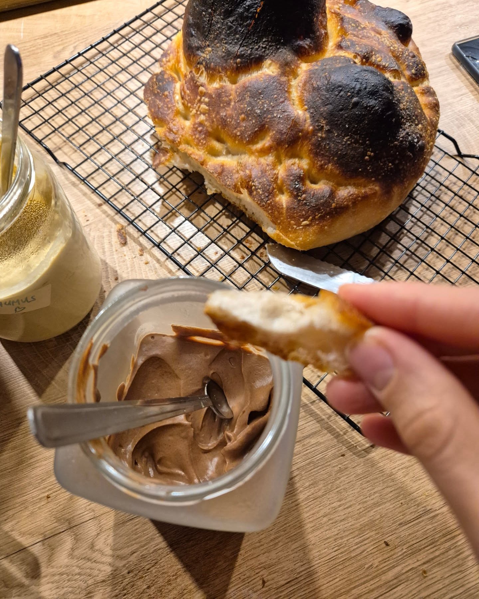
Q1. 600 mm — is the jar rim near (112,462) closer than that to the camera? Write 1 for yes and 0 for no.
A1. 1

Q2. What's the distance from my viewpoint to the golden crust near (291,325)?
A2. 208 mm

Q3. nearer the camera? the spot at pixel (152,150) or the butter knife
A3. the butter knife

